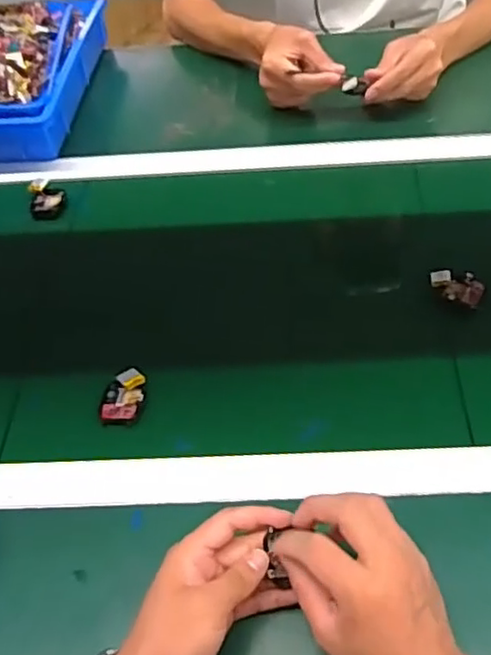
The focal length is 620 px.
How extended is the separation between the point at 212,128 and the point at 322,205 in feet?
0.570

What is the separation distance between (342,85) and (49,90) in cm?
35.7

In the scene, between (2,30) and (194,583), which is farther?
(2,30)

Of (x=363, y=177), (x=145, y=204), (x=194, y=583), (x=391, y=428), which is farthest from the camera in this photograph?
(x=363, y=177)

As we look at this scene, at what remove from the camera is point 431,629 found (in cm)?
34.4

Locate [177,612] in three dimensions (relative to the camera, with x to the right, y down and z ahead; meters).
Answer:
(-0.041, 0.175, 0.377)

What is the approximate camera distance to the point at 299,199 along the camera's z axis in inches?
32.85

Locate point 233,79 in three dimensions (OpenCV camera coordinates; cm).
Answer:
(-1.4, -33.9, 89.6)

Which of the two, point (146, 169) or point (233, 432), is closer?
point (233, 432)

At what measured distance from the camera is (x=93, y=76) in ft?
3.102

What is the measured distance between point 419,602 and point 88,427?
32.8 centimetres

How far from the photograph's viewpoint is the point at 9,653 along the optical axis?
440 millimetres

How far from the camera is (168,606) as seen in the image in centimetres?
38.1

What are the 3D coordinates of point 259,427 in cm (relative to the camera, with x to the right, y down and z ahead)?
(1.4, 9.3, 57.1)

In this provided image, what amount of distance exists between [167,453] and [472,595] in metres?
0.282

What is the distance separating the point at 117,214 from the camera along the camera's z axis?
0.752 meters

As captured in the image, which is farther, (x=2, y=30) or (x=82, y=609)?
(x=2, y=30)

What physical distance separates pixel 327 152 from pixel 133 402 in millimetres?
447

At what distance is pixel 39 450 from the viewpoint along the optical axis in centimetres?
55.8

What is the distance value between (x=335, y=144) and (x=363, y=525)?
23.69 inches

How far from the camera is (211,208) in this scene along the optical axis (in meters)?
0.791

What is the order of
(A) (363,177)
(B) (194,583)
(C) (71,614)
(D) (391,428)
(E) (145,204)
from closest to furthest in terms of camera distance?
1. (B) (194,583)
2. (C) (71,614)
3. (D) (391,428)
4. (E) (145,204)
5. (A) (363,177)

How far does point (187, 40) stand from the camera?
95.6 centimetres
